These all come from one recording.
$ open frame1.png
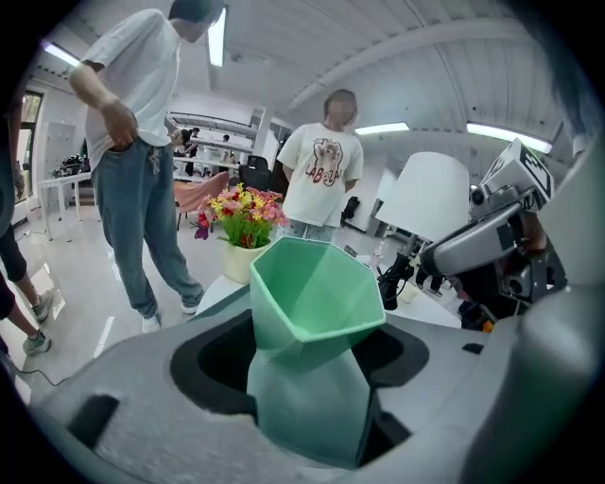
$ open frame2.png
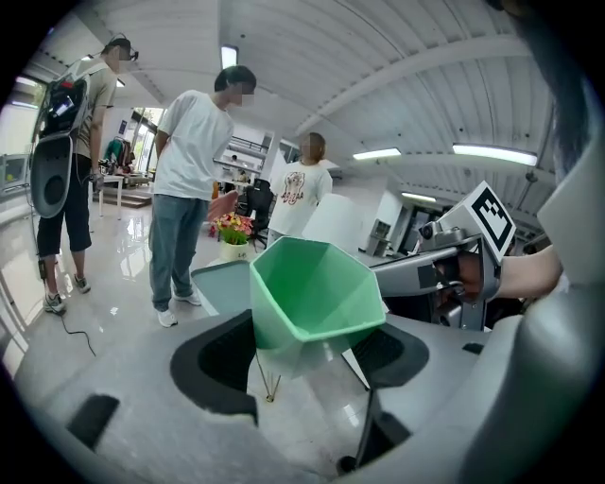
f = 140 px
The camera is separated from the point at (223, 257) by 528 mm.
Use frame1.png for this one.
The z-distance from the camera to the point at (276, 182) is 3219 mm.
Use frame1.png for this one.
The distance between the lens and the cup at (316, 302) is 104 mm.
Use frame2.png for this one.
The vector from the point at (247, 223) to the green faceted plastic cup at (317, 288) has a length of 503 mm.
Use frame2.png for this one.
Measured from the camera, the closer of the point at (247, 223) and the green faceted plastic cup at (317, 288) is the green faceted plastic cup at (317, 288).
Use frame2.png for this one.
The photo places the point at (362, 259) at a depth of 4011 mm.
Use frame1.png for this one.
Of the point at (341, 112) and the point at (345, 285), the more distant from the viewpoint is the point at (341, 112).
